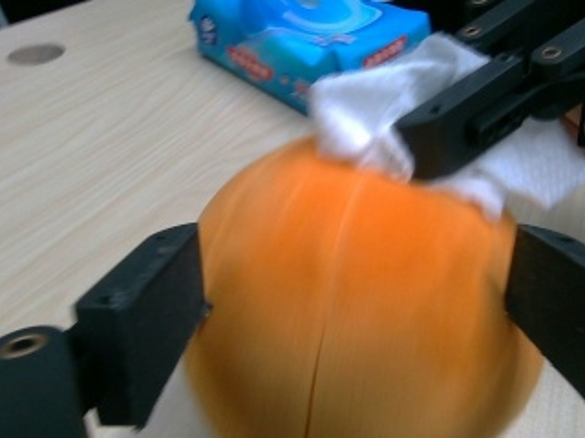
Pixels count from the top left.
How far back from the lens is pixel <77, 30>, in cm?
about 44.1 cm
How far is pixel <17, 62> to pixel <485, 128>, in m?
about 0.435 m
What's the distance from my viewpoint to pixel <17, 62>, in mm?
about 385 mm
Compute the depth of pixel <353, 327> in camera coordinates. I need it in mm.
about 89 mm
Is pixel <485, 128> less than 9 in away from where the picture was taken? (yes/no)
yes
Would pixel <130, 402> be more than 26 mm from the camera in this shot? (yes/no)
yes
